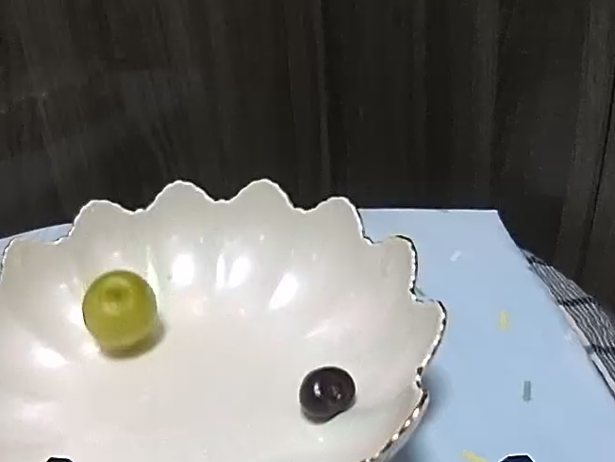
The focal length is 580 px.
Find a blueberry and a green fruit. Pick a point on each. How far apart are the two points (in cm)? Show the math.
Blueberry: pixel (327, 392), depth ≈ 29.2 cm
Green fruit: pixel (118, 311), depth ≈ 34.2 cm
Difference across the image ≈ 12.9 cm
Depth difference = 34.2 − 29.2 = 5.0 cm
Distance = √(difference across the image² + depth difference²) = √(12.9² + 5.0²) = 13.8 cm
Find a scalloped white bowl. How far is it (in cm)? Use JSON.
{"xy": [196, 452], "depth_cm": 29.8}
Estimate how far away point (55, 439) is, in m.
0.306
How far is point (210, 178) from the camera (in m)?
0.664
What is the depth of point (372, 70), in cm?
58.5
